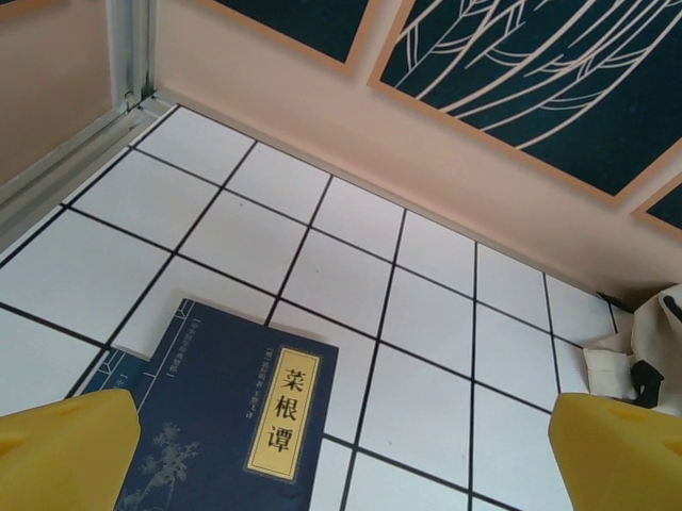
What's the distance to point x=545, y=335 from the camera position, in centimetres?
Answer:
47.0
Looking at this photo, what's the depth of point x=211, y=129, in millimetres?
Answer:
492
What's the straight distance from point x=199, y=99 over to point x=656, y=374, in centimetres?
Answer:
59.4
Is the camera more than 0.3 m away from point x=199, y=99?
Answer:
yes
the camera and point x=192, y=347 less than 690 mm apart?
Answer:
yes
